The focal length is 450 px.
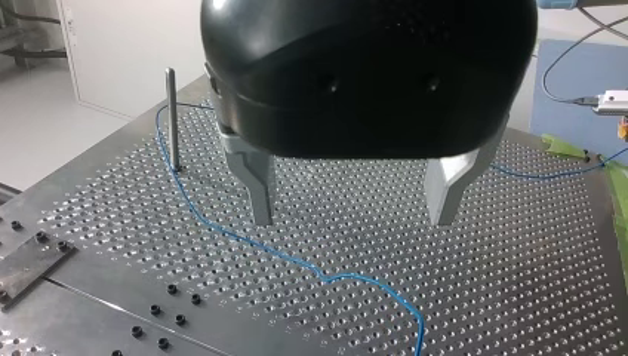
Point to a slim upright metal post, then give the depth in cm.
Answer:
(172, 117), 61.5 cm

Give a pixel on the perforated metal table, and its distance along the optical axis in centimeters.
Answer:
[519, 282], 59.9 centimeters

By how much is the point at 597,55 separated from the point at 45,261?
1.187 m

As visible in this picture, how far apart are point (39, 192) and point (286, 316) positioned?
14.47 inches

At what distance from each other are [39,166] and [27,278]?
1.383 meters

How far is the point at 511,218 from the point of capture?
70.8 cm

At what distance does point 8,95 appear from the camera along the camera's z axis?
1.976 meters

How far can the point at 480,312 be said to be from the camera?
0.548 m

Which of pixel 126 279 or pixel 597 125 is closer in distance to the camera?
pixel 126 279

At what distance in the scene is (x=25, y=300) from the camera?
462mm

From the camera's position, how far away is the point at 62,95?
2043mm

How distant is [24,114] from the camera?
1884mm

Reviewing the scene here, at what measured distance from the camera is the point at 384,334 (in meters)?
0.501

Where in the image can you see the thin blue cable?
(222, 230)

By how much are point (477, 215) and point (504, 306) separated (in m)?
0.175

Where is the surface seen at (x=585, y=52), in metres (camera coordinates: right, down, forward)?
(0.634, -0.331, 1.073)

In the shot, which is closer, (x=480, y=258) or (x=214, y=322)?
(x=214, y=322)

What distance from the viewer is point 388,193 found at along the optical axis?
2.327 feet

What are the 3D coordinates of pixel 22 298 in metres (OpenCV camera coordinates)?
(-0.305, 0.110, 0.463)

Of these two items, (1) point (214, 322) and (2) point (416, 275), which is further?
(2) point (416, 275)
